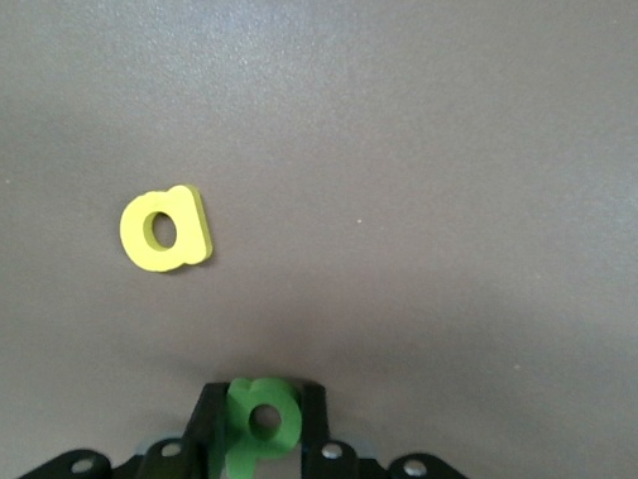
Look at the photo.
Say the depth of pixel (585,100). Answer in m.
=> 0.148
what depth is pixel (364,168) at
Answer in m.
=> 0.151
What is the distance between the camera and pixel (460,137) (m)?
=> 0.150
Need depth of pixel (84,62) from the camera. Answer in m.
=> 0.148
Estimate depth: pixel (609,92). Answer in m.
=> 0.148
